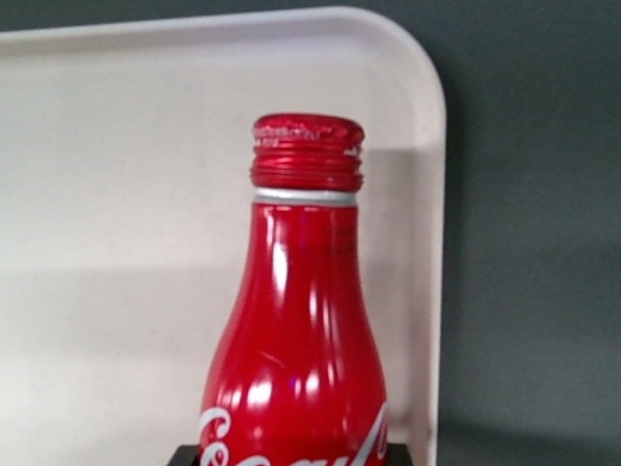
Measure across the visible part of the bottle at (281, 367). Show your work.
Actual size: about 4.2 cm
Endpoints: (210, 367), (380, 367)
Size in the image = 380 - 210 = 170 px
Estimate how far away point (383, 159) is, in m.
0.177
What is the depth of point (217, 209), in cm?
19.0
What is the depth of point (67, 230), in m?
0.201
